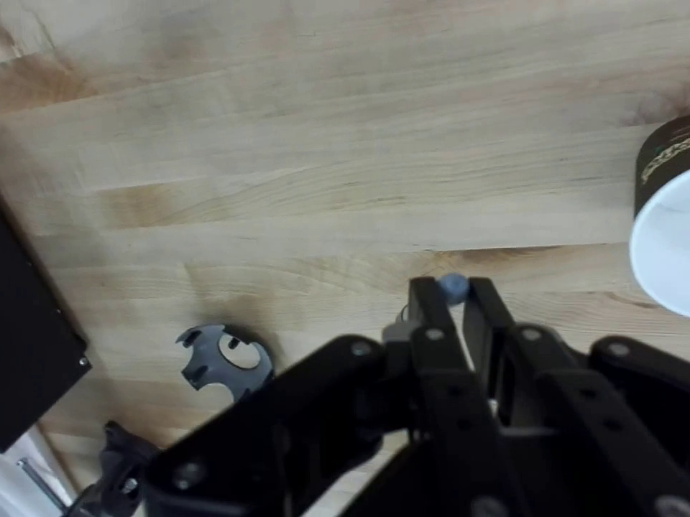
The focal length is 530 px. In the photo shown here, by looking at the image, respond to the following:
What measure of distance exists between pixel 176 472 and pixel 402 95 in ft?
1.065

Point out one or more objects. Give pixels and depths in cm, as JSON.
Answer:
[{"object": "cup", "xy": [685, 148], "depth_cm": 24.5}]

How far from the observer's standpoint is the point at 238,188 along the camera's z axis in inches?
17.97

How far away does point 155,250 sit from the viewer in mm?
533

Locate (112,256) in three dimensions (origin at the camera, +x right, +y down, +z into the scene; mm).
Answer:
(-244, -2, 561)

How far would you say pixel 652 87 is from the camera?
312 millimetres

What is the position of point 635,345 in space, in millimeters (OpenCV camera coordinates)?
(67, 20, 119)

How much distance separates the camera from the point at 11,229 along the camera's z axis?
59.1 centimetres

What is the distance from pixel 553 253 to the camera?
391 mm

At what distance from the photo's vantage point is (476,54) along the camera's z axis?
0.336 m

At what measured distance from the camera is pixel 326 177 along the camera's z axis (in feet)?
1.383

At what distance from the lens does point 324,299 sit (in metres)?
0.491

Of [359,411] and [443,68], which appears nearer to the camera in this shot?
[359,411]

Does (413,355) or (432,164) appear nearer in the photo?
(413,355)

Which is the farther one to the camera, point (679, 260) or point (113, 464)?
point (113, 464)

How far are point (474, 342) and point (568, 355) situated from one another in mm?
39

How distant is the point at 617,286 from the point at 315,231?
240 millimetres
